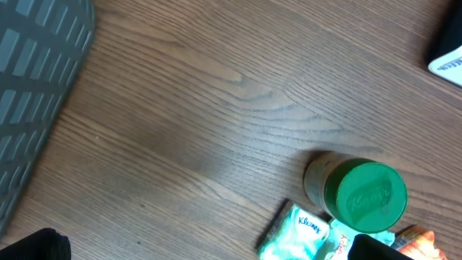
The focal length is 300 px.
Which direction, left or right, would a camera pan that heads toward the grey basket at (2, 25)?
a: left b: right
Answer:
a
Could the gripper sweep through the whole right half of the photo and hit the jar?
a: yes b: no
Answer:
a
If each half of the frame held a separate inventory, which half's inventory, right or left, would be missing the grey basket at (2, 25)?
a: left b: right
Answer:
b
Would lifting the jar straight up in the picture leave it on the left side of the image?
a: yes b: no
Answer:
b
